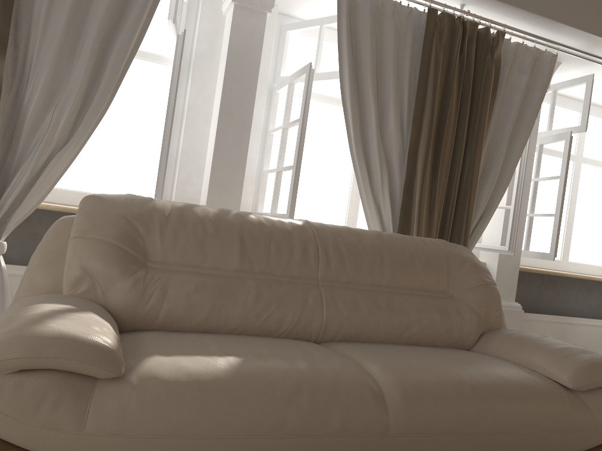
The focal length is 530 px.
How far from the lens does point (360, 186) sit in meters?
2.99

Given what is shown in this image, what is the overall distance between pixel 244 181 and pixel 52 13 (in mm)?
1476

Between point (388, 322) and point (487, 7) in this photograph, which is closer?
point (388, 322)

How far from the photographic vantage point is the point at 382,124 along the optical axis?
9.91 ft

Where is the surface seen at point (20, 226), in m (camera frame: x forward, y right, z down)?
(3.00, -1.60, 0.00)

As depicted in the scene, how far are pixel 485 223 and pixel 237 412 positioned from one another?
2.39 m

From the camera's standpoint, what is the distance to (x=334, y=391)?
143 cm

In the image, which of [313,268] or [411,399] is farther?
[313,268]

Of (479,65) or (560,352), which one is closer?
(560,352)

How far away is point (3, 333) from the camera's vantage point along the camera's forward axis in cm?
118

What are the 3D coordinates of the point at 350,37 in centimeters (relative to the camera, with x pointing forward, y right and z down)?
(288, 27, -103)

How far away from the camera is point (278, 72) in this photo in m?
3.59

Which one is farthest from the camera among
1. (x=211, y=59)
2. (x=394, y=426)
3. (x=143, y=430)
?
(x=211, y=59)

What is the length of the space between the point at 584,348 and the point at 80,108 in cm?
236

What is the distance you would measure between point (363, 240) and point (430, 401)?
0.83 metres

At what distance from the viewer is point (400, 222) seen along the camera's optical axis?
2.97 meters

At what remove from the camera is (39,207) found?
2.81 meters

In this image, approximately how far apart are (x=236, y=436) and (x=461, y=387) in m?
0.71

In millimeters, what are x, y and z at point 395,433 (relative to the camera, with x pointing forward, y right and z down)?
(1458, 262, 575)

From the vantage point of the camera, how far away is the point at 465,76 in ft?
10.2

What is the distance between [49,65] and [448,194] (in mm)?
2196

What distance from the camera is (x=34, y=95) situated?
2.35 meters

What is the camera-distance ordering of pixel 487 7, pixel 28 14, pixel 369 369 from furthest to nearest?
pixel 487 7 → pixel 28 14 → pixel 369 369
